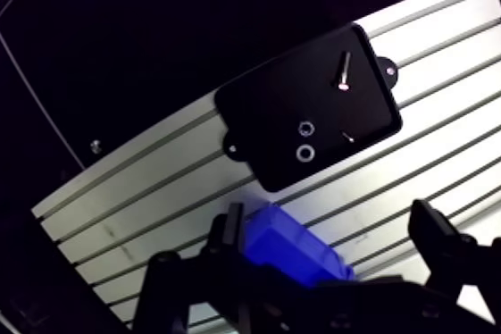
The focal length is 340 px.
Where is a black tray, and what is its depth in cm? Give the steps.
Position in the image: (276, 108)
Opposite edges: (281, 54), (336, 163)
Apparent size = sqrt((336 - 281)^2 + (163 - 54)^2) = 122 px
True size: about 15.3 cm
Distance = focal length * true size / apparent size = 340 * 15.3 / 122 = 42.6 cm
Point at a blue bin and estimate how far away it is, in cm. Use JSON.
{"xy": [289, 245], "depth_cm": 41.0}
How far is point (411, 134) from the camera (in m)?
0.432
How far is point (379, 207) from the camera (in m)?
0.473
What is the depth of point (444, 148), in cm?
43.9
